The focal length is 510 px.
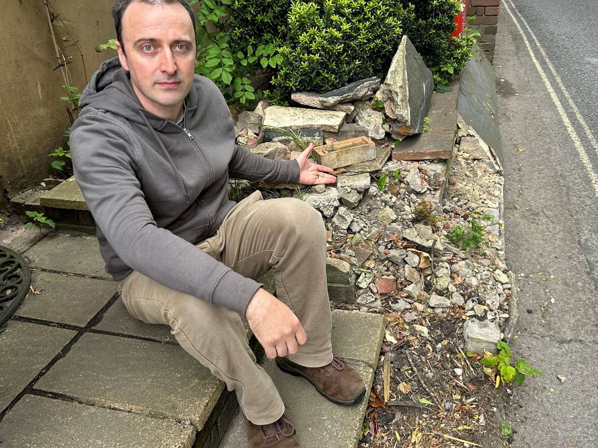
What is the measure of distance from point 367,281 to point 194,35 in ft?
5.51

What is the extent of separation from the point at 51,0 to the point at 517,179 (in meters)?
3.96

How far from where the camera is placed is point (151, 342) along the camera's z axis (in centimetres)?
233

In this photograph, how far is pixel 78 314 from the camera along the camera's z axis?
2539 millimetres

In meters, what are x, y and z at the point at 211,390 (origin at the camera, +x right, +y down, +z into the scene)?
(-0.35, 0.67, 2.06)

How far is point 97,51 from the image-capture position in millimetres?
3943

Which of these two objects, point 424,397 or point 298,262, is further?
point 424,397

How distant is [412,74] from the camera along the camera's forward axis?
13.7 feet

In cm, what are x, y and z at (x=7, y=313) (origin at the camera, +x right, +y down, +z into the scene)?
(-144, 44, 254)

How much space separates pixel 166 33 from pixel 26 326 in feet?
5.09

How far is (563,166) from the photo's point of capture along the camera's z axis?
4.67 metres

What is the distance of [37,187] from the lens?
3.40m

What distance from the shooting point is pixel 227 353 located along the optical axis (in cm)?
187

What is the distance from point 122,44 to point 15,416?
1.52m

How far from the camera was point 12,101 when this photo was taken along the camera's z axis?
3.15m

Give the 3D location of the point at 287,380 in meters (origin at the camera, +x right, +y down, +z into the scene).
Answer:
(-0.06, 0.74, 2.41)

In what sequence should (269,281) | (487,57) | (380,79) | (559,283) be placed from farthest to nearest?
(487,57) > (380,79) > (559,283) > (269,281)

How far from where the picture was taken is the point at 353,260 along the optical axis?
123 inches

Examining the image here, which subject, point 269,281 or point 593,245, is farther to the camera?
point 593,245

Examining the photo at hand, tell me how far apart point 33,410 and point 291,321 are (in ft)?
3.60

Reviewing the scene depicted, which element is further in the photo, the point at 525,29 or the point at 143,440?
the point at 525,29

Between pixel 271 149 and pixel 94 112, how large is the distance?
1.54 meters

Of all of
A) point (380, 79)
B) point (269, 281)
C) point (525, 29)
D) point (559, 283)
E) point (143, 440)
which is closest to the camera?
point (143, 440)
